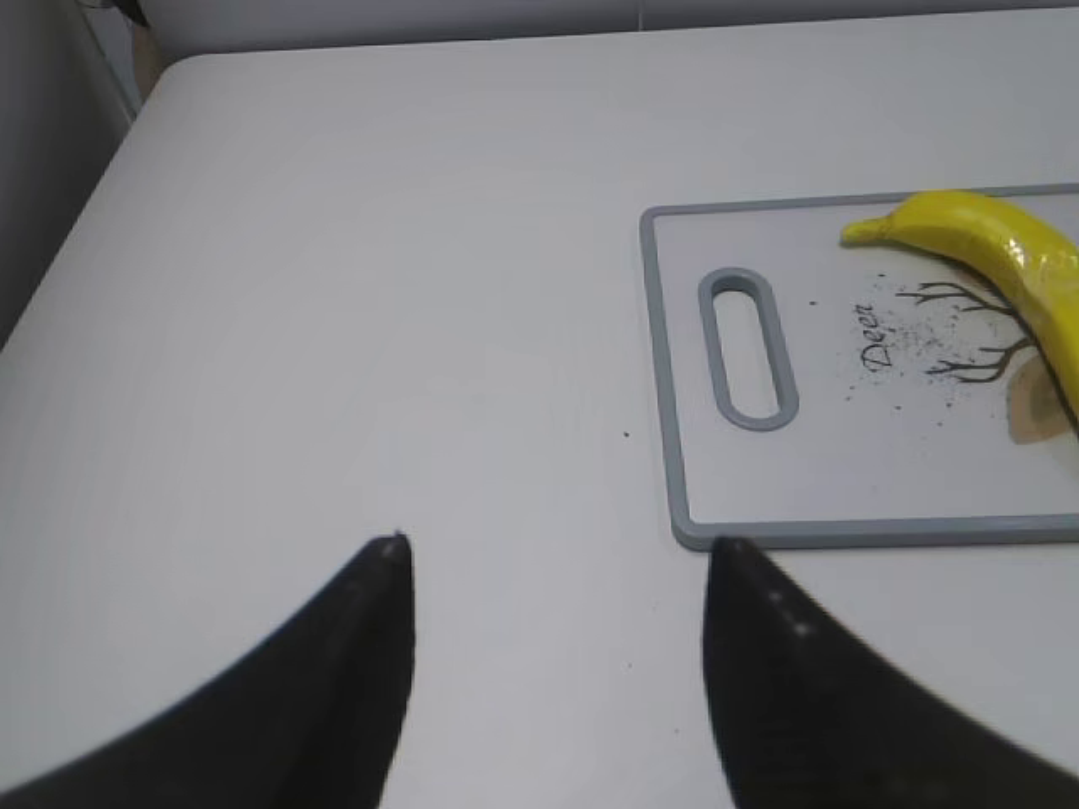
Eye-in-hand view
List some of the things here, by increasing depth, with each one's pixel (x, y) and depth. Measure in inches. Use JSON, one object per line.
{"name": "gray cutting board", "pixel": [885, 444], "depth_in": 15.5}
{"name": "yellow banana", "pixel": [1030, 263], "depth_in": 16.6}

